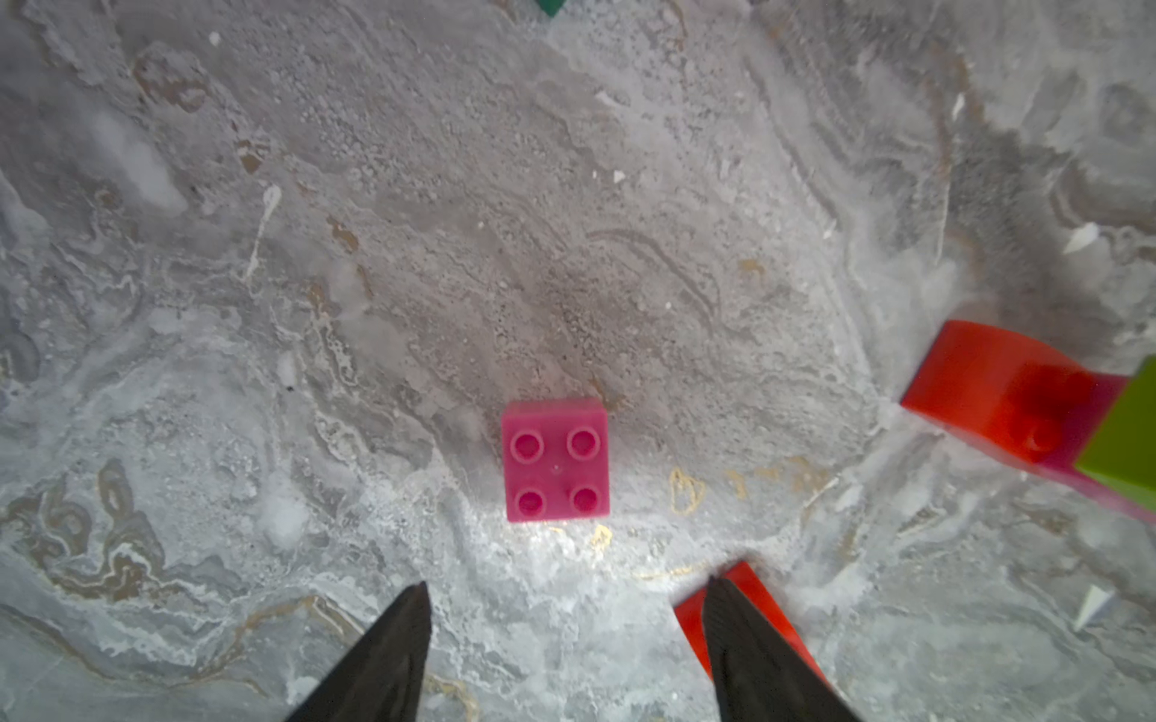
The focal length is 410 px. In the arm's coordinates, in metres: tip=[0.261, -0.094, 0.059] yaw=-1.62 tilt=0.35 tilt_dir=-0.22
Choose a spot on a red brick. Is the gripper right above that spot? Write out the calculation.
Red brick: pixel (994, 395)
Spot straight below the gripper: (559, 508)
Gap right in the image ≈ 0.133 m
Gap up in the image ≈ 0.040 m
Image right, in the arm's axes = (cos(yaw), sin(yaw)) = (cos(-1.62), sin(-1.62)) = (-0.049, -0.999)
Image up, in the arm's axes = (-sin(yaw), cos(yaw)) = (0.999, -0.049)
Move = gap right · image right + gap up · image up = 0.133 · (-0.049, -0.999) + 0.040 · (0.999, -0.049) = (0.033, -0.135) m
Goal = tip + move = (0.261, -0.094) + (0.033, -0.135) = (0.294, -0.229) m
Distance to move = √(0.033² + (-0.135)²) = 0.139 m
Lined up (within 0.02 m)? 0.139 ≥ 0.02, so no
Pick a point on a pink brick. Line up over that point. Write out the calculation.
Pink brick: pixel (555, 461)
Spot straight below the gripper: (559, 508)
Gap right in the image ≈ -0.002 m
Gap up in the image ≈ 0.023 m
Image right, in the arm's axes = (cos(yaw), sin(yaw)) = (cos(-1.62), sin(-1.62)) = (-0.049, -0.999)
Image up, in the arm's axes = (-sin(yaw), cos(yaw)) = (0.999, -0.049)
Move = gap right · image right + gap up · image up = -0.002 · (-0.049, -0.999) + 0.023 · (0.999, -0.049) = (0.023, 0.001) m
Goal = tip + move = (0.261, -0.094) + (0.023, 0.001) = (0.284, -0.093) m
Distance to move = √(0.023² + 0.001²) = 0.023 m
Already lined up (within 0.02 m)? 0.023 ≥ 0.02, so no
